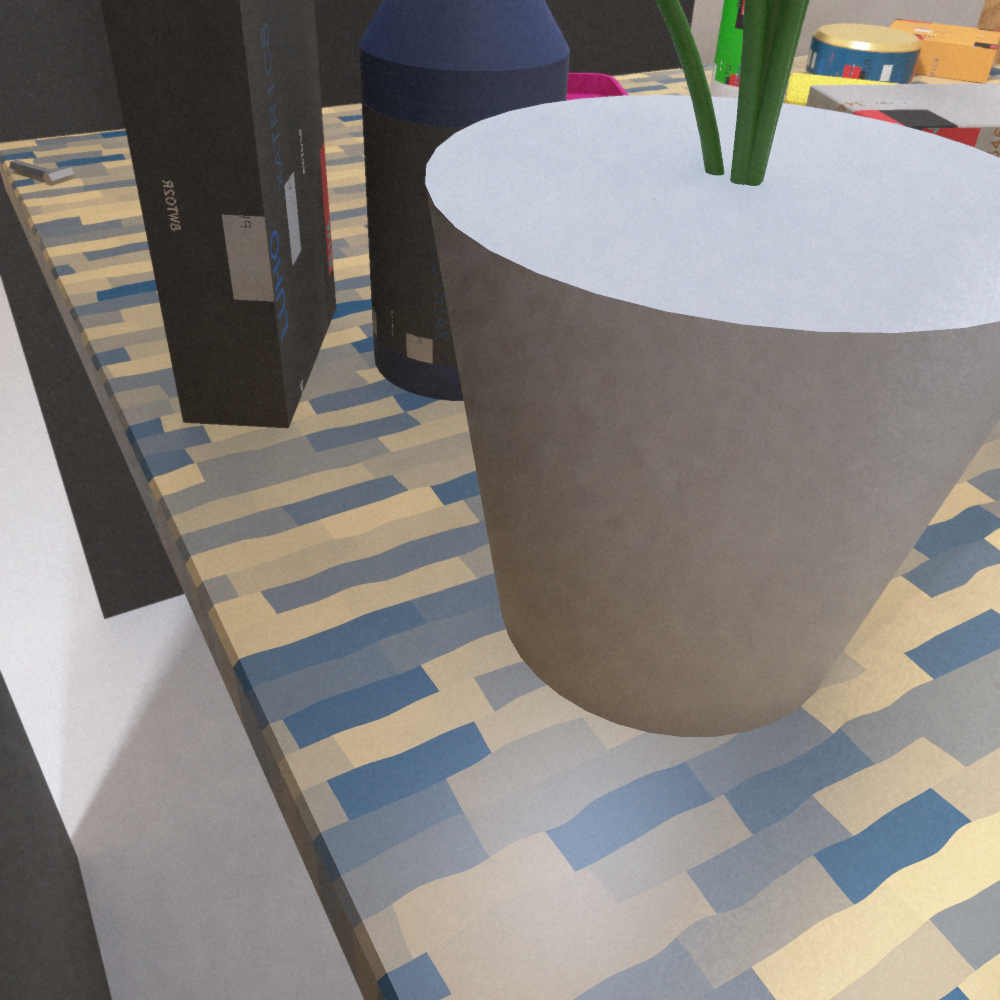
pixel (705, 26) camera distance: 373.8 centimeters
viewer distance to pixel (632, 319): 15.2 centimeters
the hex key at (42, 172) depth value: 51.8 centimeters
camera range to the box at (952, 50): 78.3 centimeters
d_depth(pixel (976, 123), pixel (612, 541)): 25.5 centimeters
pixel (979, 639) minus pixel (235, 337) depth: -4.9 centimeters
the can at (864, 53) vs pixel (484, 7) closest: pixel (484, 7)
